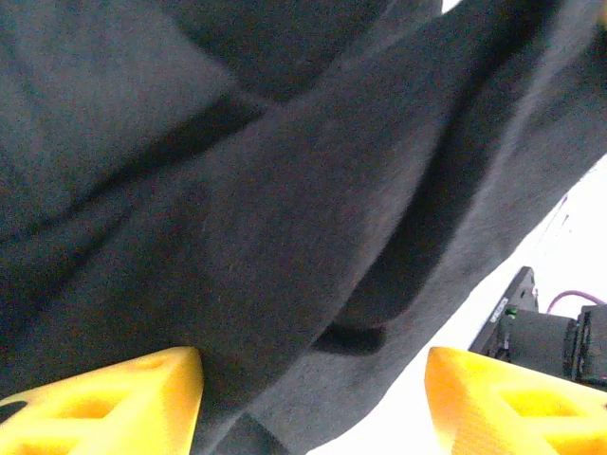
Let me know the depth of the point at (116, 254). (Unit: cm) 9.3
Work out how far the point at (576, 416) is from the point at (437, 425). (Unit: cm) 3.3
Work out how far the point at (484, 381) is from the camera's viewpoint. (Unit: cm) 7.1
